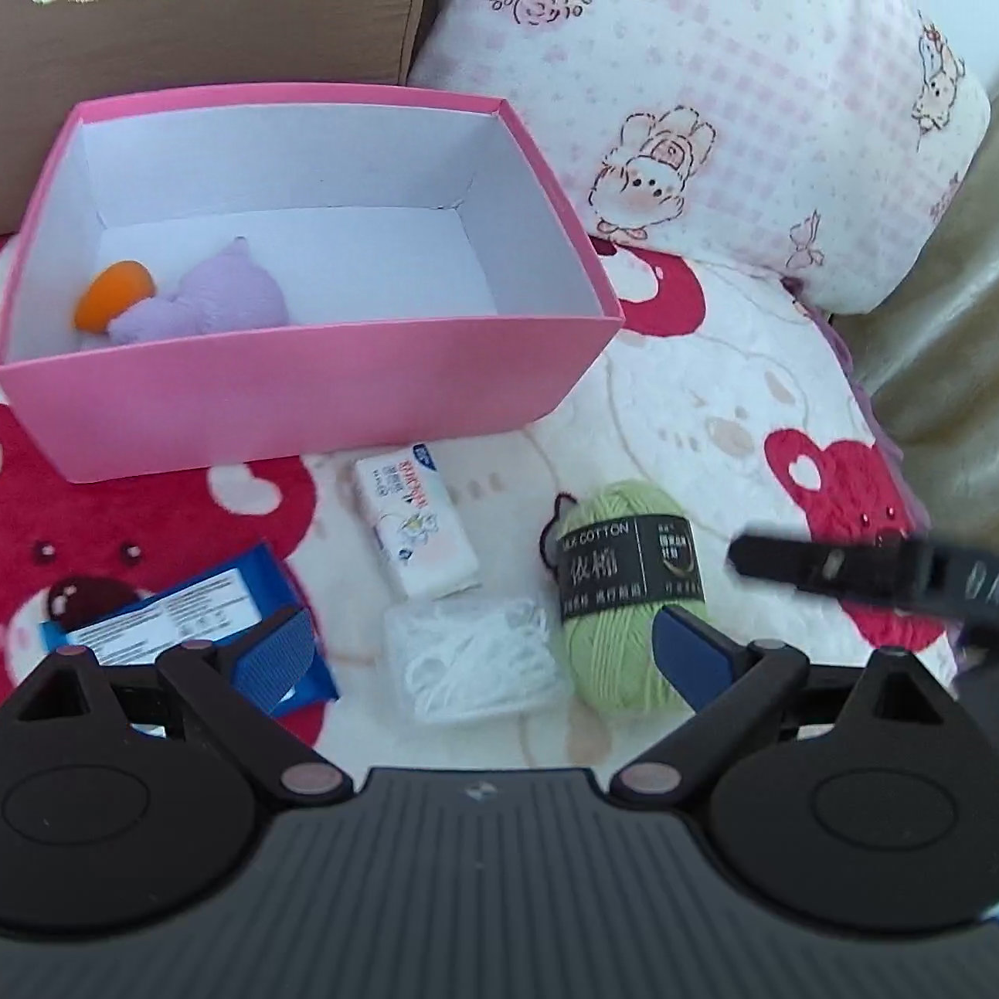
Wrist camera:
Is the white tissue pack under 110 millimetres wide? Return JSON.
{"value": true}
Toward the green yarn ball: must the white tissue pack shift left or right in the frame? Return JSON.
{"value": "right"}
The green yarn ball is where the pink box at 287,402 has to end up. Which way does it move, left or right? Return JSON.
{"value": "right"}
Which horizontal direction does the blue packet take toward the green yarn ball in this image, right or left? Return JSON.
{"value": "right"}
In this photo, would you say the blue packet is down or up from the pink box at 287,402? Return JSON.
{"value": "down"}
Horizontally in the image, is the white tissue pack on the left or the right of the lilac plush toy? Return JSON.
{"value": "right"}
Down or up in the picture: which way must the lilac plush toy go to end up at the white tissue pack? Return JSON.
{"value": "down"}
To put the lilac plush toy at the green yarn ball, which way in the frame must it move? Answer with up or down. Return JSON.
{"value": "down"}
